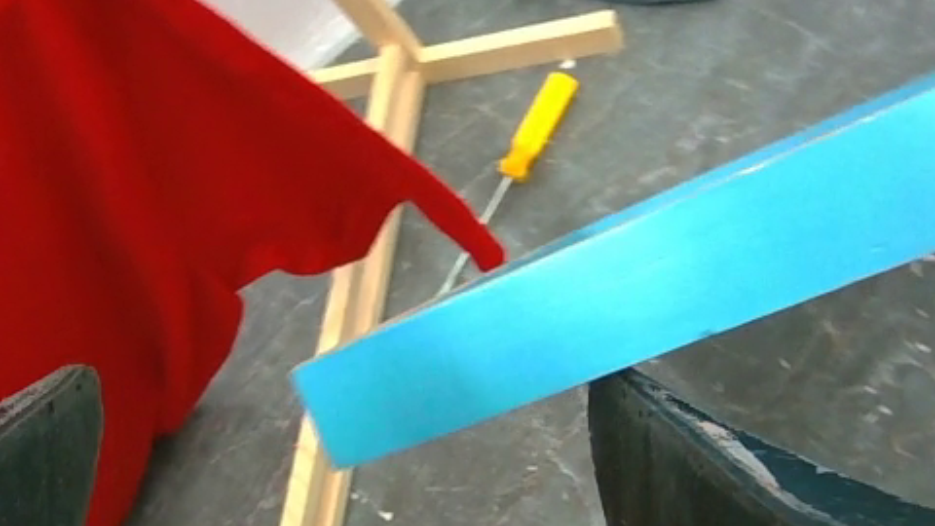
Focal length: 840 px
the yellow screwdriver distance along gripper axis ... 289 mm.
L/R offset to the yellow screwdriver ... Right 107 mm.
